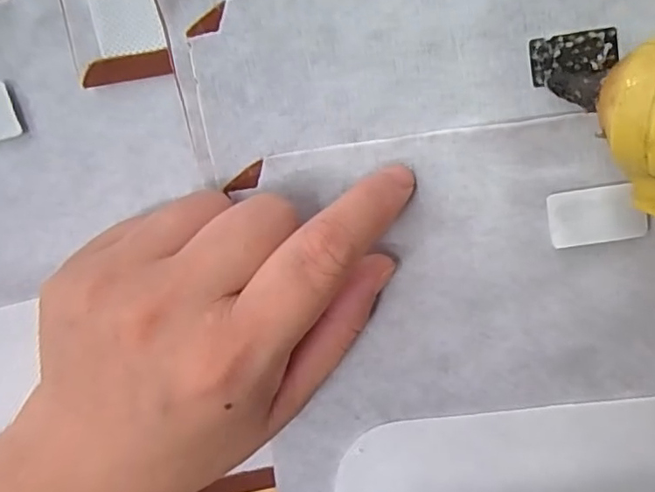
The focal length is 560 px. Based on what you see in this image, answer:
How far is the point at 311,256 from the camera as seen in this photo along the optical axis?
162 millimetres

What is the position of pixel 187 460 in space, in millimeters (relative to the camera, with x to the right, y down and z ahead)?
(-40, 61, 177)

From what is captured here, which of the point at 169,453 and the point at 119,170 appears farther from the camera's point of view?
the point at 119,170

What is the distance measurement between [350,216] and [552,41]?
3.55 inches

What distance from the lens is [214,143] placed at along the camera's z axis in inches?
7.63

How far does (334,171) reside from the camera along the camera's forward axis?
0.638 ft

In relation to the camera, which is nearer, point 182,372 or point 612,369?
point 182,372

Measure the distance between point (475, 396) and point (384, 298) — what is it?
0.162 ft

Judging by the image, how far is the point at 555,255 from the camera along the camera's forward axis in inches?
7.49

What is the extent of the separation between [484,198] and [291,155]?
0.069 meters

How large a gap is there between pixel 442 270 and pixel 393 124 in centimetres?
5.5

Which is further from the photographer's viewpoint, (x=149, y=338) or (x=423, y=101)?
(x=423, y=101)

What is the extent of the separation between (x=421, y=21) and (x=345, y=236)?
0.078 meters

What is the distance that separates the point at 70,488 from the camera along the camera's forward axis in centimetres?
18.8

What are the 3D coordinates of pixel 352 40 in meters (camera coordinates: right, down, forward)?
(0.009, -0.070, 0.182)

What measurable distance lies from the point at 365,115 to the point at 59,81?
0.107m

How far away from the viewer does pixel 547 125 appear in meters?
0.181

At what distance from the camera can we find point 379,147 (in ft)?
0.627

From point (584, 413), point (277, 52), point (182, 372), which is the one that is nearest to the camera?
point (182, 372)

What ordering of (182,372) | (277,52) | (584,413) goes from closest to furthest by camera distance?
(182,372) < (277,52) < (584,413)

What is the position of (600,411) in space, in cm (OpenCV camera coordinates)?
(10.0, 5.9, 20.4)

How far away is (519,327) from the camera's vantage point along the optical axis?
0.654 ft

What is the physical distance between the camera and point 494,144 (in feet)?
0.608
